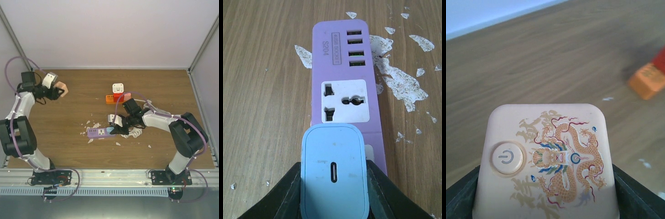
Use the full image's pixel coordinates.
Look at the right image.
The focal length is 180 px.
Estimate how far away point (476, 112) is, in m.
0.280
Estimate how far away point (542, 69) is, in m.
0.332
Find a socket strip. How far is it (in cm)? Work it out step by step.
Pixel: (548, 164)
Opposite edges: (481, 161), (611, 161)
Size in pixels = 611 - 481 = 130 px
True size ≈ 5.4 cm
Distance from the camera = focal length × true size / size in pixels = 180 × 5.4 / 130 = 7.5 cm
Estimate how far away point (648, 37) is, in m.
0.411
